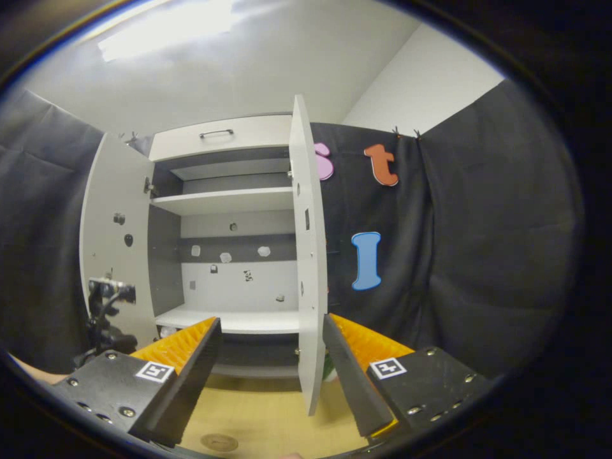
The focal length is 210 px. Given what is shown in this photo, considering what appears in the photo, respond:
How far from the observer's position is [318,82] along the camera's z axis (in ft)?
5.190

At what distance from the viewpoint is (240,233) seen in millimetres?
776

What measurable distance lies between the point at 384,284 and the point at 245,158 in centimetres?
89.4

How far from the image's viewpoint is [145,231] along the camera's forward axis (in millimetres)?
463

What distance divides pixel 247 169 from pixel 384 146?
807 mm

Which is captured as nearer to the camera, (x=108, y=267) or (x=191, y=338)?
(x=191, y=338)

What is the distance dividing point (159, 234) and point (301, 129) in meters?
0.578

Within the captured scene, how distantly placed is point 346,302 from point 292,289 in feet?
1.016

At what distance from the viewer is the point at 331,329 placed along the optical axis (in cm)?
13.0

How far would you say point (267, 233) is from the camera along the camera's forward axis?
0.791 meters

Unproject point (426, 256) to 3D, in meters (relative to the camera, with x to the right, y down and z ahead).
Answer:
(0.682, 0.161, 0.988)

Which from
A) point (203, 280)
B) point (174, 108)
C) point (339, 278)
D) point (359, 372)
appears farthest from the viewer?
point (174, 108)

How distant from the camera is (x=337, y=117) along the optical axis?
2242mm

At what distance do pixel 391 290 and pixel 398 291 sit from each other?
0.049 metres

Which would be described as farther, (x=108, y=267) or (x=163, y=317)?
(x=163, y=317)

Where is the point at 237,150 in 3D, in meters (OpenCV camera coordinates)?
(-0.204, -0.285, 0.568)

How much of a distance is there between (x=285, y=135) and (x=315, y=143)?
1.447 ft

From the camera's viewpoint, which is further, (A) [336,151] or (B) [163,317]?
(A) [336,151]

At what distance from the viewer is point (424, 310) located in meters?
0.971

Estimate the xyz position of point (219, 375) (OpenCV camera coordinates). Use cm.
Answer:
(-28.1, 60.3, 50.8)

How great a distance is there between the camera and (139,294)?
39.8cm

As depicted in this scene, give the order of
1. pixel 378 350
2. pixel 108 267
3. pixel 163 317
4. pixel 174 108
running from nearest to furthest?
pixel 378 350
pixel 108 267
pixel 163 317
pixel 174 108

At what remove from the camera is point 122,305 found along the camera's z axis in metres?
0.308
